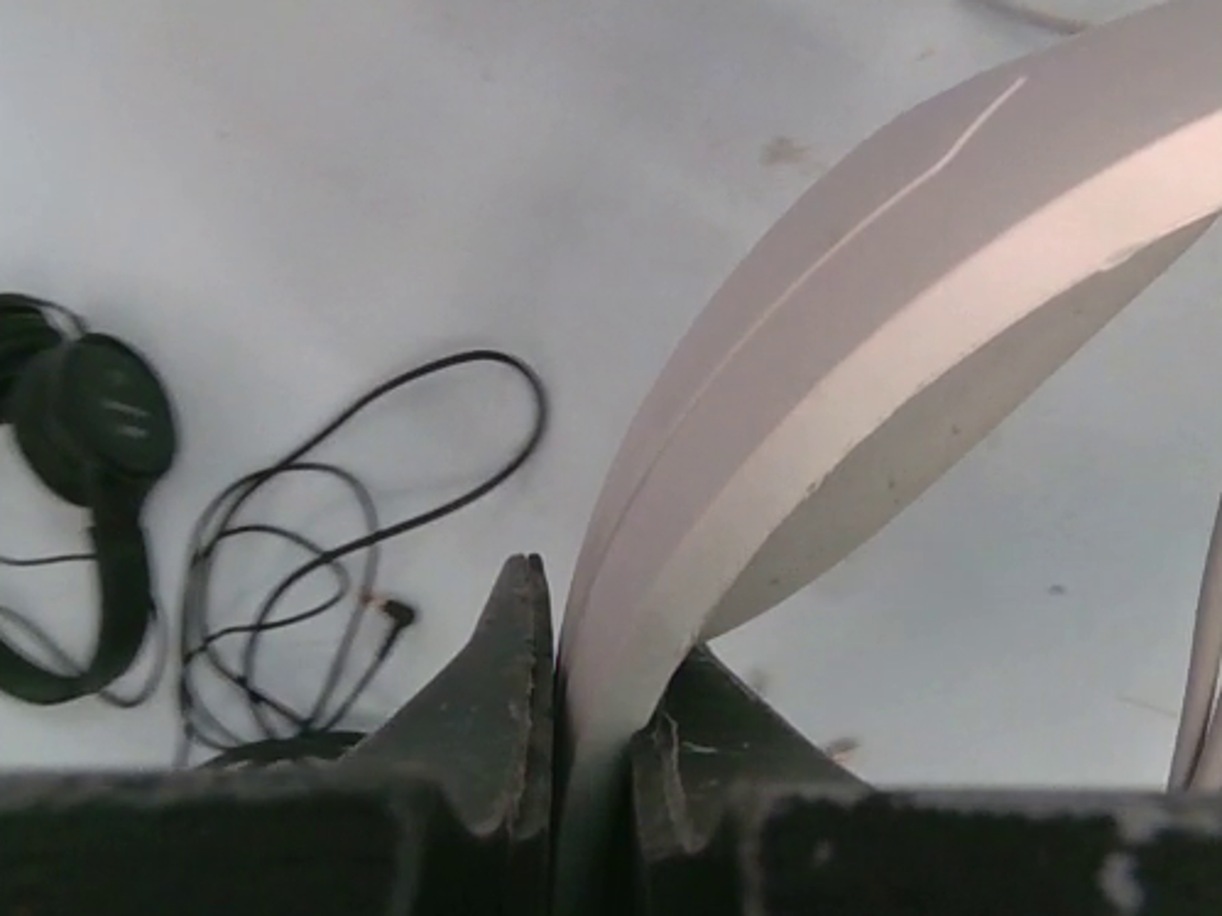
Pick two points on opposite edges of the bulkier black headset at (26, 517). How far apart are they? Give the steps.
Real size ≈ 17.6 cm
Opposite edges: (16, 695), (40, 302)
Apparent size = √((40 - 16)² + (695 - 302)²) = 394 px
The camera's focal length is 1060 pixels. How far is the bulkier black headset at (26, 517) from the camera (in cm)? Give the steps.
Distance from the camera = focal length · real size / apparent size = 1060 · 17.6 / 394 = 47.4 cm
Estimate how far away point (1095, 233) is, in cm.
7.6
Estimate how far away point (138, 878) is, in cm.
3.2
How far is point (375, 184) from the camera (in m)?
0.433
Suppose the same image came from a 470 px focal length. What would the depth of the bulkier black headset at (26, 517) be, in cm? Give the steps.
Distance from the camera = focal length · real size / apparent size = 470 · 17.6 / 394 = 21.0 cm
